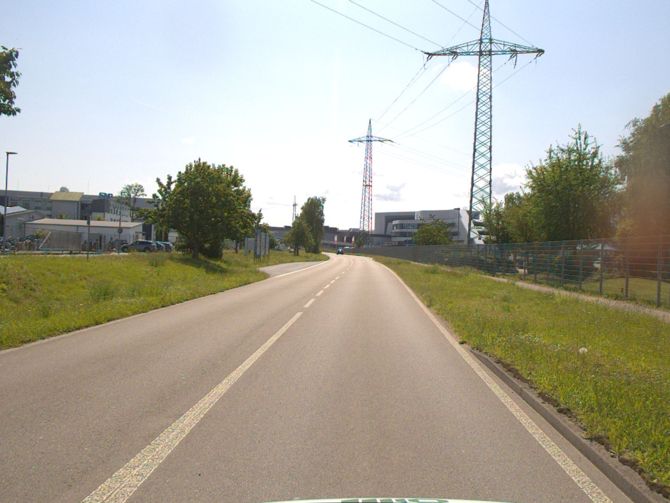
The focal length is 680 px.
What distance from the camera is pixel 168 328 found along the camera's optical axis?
13117mm

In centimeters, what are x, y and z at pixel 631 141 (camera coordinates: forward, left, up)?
(3269, -1457, 517)

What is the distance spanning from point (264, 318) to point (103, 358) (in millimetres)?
5870

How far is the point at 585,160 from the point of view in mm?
37363

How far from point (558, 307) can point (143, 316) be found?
1079cm

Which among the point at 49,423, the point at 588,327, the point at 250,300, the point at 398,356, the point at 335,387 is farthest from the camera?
the point at 250,300

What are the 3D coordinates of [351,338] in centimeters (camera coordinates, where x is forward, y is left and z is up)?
(1206, -30, -147)

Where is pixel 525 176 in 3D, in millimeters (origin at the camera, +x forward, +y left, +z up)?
(39519, -11253, 4240)

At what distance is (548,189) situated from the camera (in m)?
37.0

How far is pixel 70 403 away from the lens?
22.3ft

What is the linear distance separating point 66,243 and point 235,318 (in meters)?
64.0

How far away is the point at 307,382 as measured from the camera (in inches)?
310

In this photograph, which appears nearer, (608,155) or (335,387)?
(335,387)

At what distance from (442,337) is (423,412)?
5.87 m

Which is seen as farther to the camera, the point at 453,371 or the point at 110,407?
the point at 453,371

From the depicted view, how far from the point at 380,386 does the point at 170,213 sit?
32410 millimetres

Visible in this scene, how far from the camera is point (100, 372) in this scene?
839cm

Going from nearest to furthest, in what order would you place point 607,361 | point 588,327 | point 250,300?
point 607,361
point 588,327
point 250,300

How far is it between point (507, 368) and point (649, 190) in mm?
25118

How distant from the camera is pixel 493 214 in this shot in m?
48.4

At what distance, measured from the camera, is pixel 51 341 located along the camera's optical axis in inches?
439

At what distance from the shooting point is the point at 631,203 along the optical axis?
3371 cm
